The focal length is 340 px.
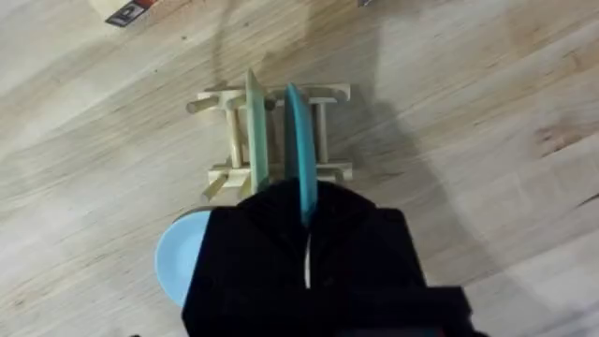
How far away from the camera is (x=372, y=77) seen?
0.958ft

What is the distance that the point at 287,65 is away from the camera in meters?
0.290

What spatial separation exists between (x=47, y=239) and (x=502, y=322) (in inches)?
18.15

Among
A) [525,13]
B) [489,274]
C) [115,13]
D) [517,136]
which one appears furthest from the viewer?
[489,274]

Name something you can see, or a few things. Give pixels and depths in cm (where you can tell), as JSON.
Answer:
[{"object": "turquoise plate", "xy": [299, 149]}, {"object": "green plate", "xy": [255, 126], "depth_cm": 21.1}]

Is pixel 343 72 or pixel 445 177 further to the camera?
pixel 445 177

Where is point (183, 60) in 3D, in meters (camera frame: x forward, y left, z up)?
(0.290, 0.101, 0.088)

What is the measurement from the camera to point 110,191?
1.048 feet

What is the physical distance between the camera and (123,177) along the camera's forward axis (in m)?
0.316

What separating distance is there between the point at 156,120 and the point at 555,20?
34.6 centimetres

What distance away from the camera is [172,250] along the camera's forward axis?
32.7 cm

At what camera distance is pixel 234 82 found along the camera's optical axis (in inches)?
11.58

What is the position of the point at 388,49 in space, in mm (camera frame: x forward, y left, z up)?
(286, -71, 96)

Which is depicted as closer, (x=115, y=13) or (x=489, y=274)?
(x=115, y=13)

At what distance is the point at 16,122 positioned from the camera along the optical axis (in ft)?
0.999

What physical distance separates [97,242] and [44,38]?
189 millimetres

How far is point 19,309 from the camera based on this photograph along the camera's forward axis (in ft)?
1.153

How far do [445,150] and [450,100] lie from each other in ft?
0.144
